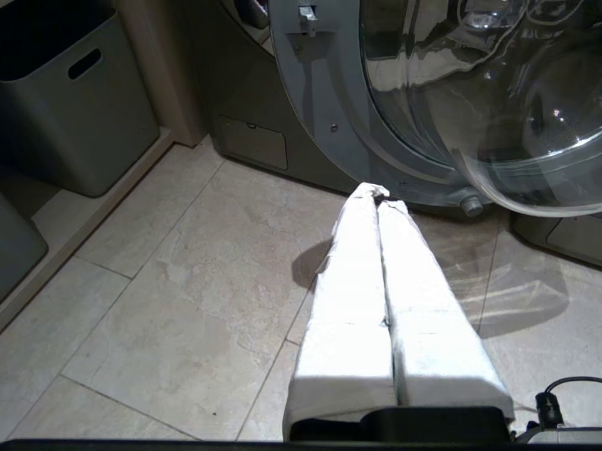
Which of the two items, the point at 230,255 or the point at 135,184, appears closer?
the point at 230,255

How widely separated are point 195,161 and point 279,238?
311mm

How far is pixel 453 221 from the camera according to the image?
0.909 metres

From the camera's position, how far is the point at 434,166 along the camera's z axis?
47.5 centimetres

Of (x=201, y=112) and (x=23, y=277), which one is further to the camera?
(x=201, y=112)

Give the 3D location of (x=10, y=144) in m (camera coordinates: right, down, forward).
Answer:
(-0.560, -0.157, 0.857)

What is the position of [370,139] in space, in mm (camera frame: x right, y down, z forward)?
(73, -90, 428)

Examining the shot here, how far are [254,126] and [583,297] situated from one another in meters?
0.762

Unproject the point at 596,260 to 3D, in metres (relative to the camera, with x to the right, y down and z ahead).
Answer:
(0.604, 0.071, 0.794)

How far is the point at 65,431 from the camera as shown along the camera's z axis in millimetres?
704

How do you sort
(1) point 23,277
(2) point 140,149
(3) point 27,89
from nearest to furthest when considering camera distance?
(3) point 27,89 < (1) point 23,277 < (2) point 140,149

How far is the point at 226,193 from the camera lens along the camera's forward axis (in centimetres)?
97.9

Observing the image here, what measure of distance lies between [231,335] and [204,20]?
1.839ft

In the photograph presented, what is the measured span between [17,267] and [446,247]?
0.830 metres

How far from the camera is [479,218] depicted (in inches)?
36.00

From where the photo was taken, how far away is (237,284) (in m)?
0.844

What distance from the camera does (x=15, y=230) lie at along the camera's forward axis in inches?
30.19

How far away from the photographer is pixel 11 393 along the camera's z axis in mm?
744

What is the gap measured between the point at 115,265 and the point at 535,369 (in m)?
0.838

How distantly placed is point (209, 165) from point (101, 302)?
15.36 inches

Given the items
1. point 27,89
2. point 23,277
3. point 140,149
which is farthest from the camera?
point 140,149

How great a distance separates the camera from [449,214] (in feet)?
2.950

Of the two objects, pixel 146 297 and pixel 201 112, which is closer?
pixel 146 297
